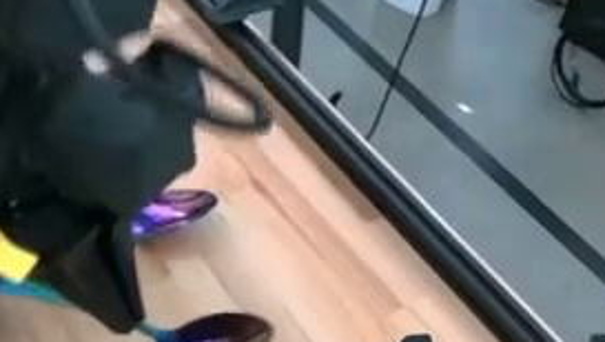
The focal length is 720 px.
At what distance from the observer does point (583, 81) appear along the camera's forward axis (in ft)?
7.952

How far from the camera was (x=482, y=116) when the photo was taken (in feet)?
7.276

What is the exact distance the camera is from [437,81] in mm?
2348

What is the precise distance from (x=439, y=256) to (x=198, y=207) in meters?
0.168

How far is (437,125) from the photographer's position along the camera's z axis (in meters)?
2.158

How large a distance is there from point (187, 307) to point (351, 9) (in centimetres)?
228.1

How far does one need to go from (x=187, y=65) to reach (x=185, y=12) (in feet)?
1.363

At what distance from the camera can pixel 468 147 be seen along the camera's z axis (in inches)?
82.07

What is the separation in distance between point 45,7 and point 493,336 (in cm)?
33.6

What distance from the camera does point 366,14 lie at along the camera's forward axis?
2.624 meters

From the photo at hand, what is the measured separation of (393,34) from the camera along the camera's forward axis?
254.9cm

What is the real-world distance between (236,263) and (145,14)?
0.239 metres

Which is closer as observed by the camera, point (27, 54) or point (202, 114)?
point (27, 54)

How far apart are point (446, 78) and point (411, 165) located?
503mm

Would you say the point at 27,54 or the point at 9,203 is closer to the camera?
the point at 27,54

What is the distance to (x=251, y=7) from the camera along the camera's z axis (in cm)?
70.5

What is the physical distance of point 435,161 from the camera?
2.024m

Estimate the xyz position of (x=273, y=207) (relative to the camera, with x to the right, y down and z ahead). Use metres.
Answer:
(-0.019, 0.027, 0.544)

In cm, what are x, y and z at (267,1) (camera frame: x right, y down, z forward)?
(-2.8, -15.8, 71.2)

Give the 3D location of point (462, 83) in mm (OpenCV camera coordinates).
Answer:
(528, -290, 2352)
